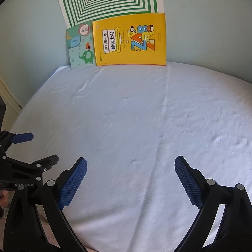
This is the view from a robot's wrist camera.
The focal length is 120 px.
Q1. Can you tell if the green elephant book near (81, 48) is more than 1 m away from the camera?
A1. No

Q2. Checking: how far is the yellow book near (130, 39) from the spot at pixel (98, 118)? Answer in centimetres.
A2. Straight line: 36.1 cm.

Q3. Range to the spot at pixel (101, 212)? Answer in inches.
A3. Roughly 7.2 in from the viewpoint.

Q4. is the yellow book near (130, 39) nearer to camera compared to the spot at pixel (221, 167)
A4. No

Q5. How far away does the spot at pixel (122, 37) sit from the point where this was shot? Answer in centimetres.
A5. Roughly 40.5 cm.

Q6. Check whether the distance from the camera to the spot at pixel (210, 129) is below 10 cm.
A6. No

